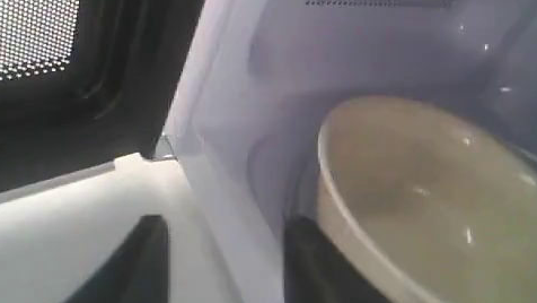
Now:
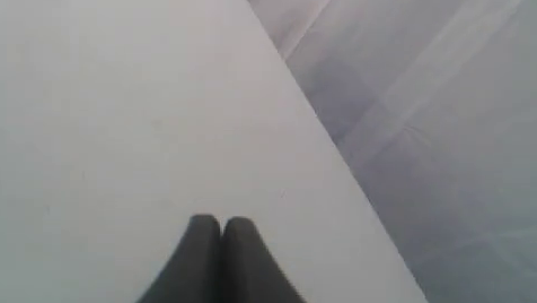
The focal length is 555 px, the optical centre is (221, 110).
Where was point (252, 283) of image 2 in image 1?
on the gripper
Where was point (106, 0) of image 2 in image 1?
out of view
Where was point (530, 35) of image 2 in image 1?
out of view
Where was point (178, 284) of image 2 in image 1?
on the gripper
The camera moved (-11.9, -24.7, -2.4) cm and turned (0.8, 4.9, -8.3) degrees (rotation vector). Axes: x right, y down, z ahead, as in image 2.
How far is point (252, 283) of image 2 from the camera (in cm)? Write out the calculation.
Match in image 1: it moves with the camera, so can't triangulate
Depth ~ 8.8 cm
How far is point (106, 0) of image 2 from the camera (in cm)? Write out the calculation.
Match in image 1: out of view, so can't triangulate
Depth ~ 77.0 cm
